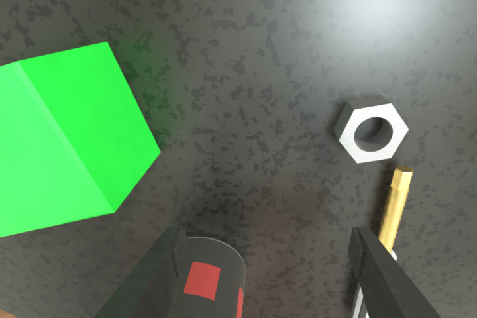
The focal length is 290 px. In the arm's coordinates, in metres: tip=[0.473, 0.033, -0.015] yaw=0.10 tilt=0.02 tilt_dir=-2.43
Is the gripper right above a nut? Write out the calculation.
Nut: at (377, 142)
Where the gripper would land: (269, 196)
Offset right in the image: about 0.050 m
Offset up in the image: about 0.036 m
Image right, in the arm's axes = (cos(yaw), sin(yaw)) = (cos(0.10), sin(0.10)) = (0.995, 0.100)
Image up, in the arm's axes = (-sin(yaw), cos(yaw)) = (-0.100, 0.995)
Move = offset right * image right + offset up * image up = 0.050 * (0.995, 0.100) + 0.036 * (-0.100, 0.995) = (0.046, 0.041) m
Goal = tip + move = (0.473, 0.033) + (0.046, 0.041) = (0.519, 0.074) m
Length of the move = sqrt(0.046^2 + 0.041^2) = 0.062 m
Lined up (within 0.02 m)? 0.062 >= 0.02, so no
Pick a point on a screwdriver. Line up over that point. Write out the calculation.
Screwdriver: at (387, 226)
Where the gripper would land: (269, 196)
Offset right in the image: about 0.061 m
Offset up in the image: about -0.009 m
Image right, in the arm's axes = (cos(yaw), sin(yaw)) = (cos(0.10), sin(0.10)) = (0.995, 0.100)
Image up, in the arm's axes = (-sin(yaw), cos(yaw)) = (-0.100, 0.995)
Move = offset right * image right + offset up * image up = 0.061 * (0.995, 0.100) + (-0.009) * (-0.100, 0.995) = (0.062, -0.003) m
Goal = tip + move = (0.473, 0.033) + (0.062, -0.003) = (0.535, 0.030) m
Length of the move = sqrt(0.062^2 + (-0.003)^2) = 0.062 m
Lined up to begin with (within 0.02 m)? 0.062 >= 0.02, so no
